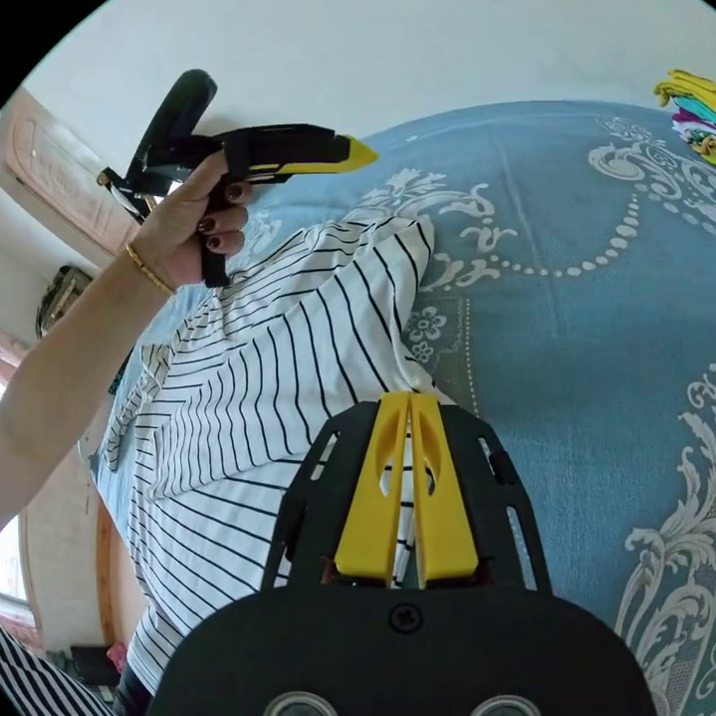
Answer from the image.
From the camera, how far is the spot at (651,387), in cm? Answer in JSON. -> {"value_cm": 13.0}
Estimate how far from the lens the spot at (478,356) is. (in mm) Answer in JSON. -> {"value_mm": 227}
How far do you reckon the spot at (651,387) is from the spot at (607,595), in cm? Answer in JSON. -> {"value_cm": 15.7}
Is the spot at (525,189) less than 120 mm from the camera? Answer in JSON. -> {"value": false}
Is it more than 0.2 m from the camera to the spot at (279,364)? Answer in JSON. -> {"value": true}
